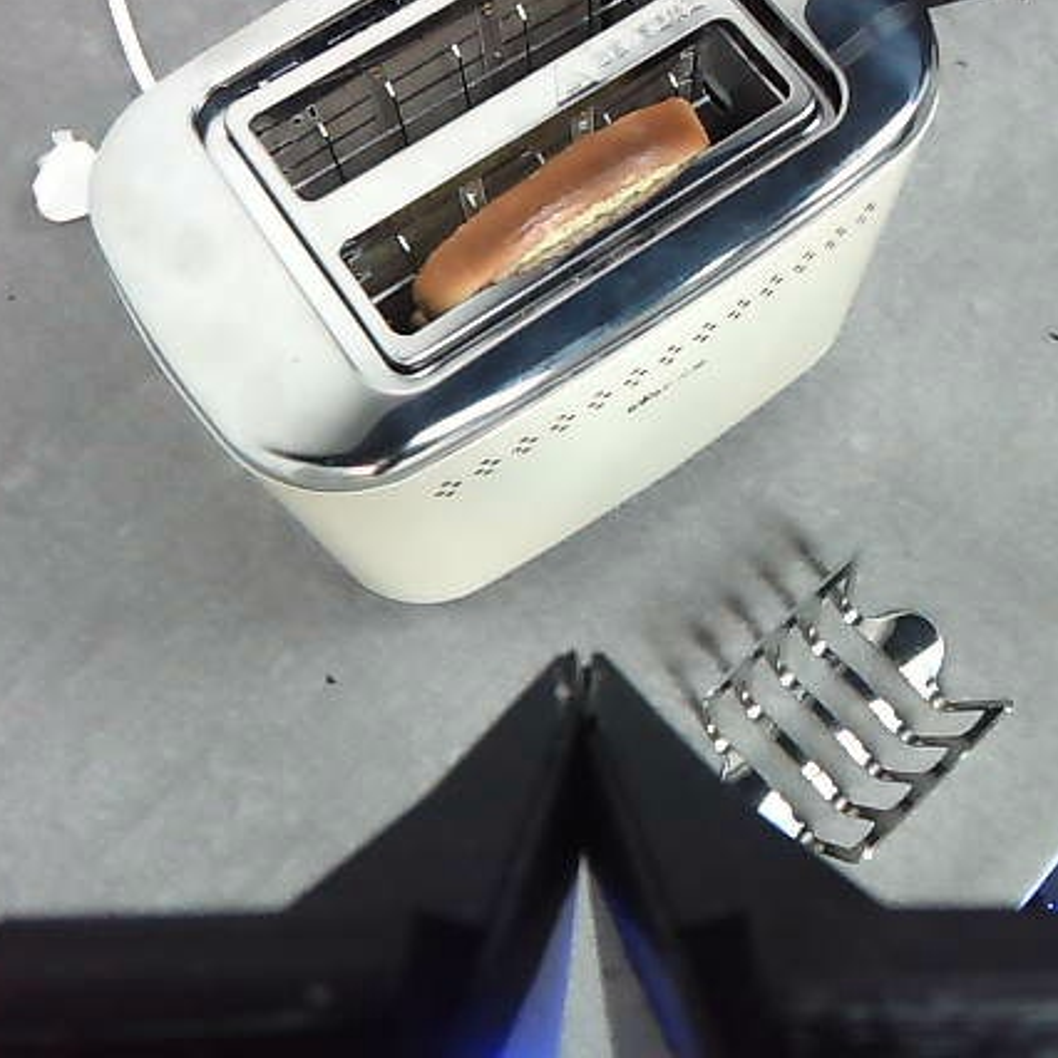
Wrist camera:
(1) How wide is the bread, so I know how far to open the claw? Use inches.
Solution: 1 inch.
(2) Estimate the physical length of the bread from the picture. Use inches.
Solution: 4 inches.
